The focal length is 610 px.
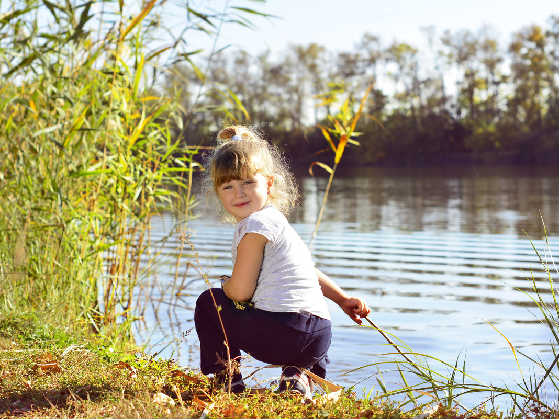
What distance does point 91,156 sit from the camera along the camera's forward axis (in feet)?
11.8

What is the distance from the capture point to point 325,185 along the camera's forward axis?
81.4 feet

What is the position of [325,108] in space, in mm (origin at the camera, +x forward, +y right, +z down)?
(42908, 3232, -7131)

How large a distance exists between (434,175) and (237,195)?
28589 mm

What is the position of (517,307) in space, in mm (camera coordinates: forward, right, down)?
(5071, 1973, 816)

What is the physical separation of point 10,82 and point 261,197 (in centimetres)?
185

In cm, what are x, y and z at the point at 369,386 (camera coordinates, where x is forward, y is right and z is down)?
(335, 49, 98)

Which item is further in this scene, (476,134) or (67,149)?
(476,134)

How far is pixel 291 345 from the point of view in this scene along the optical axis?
83.9 inches

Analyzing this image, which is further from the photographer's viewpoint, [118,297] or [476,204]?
[476,204]

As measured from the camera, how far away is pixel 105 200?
342 cm

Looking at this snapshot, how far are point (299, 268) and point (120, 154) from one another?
1477mm

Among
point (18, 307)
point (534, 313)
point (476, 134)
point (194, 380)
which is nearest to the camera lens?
point (194, 380)

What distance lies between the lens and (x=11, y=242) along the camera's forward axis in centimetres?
328

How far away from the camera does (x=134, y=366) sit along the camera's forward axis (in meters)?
2.45

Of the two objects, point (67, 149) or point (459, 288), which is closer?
point (67, 149)

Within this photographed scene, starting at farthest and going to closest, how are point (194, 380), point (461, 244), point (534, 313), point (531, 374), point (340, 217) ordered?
point (340, 217)
point (461, 244)
point (534, 313)
point (531, 374)
point (194, 380)

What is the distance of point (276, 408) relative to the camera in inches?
76.1

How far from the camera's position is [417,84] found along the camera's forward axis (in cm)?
4801

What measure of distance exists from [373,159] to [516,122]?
10.0 m

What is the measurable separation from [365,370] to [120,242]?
5.27ft

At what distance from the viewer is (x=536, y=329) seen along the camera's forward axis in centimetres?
445

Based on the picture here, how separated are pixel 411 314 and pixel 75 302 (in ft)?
9.03
